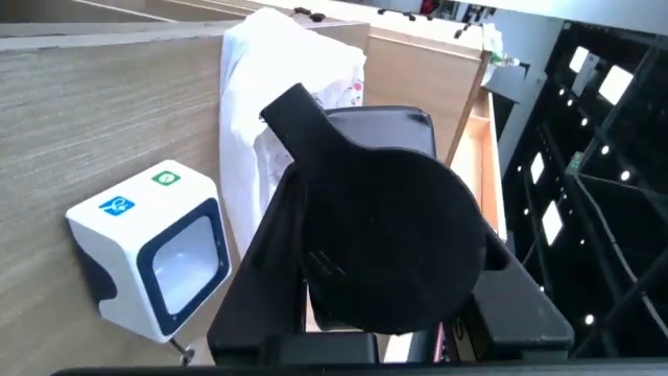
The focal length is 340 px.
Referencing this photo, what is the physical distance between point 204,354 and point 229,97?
1.260ft

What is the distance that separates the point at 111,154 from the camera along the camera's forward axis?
0.252 meters

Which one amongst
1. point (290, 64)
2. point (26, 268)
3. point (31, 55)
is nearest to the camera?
point (31, 55)

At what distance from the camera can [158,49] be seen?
0.261m

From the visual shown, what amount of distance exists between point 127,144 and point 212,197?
7.6cm

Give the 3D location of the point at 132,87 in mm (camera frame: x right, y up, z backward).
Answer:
(-148, 73, -250)

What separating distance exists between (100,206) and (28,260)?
0.172 feet

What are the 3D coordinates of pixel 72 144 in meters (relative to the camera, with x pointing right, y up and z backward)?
(-0.172, 0.027, -0.223)

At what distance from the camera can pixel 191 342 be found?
455mm

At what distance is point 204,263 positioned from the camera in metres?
0.302

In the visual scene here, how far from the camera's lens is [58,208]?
0.746 ft

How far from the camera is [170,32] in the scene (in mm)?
277

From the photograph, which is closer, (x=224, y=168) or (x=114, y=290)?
(x=114, y=290)

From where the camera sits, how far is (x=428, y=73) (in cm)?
75.4

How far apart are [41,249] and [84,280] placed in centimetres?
5.1

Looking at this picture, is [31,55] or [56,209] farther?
[56,209]

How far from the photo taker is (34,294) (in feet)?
0.758

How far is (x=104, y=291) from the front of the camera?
261 mm

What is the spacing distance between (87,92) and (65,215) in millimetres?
87

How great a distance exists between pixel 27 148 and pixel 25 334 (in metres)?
0.135

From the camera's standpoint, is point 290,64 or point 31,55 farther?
point 290,64

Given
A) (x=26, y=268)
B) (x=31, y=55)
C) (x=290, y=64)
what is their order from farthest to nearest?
1. (x=290, y=64)
2. (x=26, y=268)
3. (x=31, y=55)

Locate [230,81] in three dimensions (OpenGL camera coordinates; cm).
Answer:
(-10.1, 10.3, -33.5)
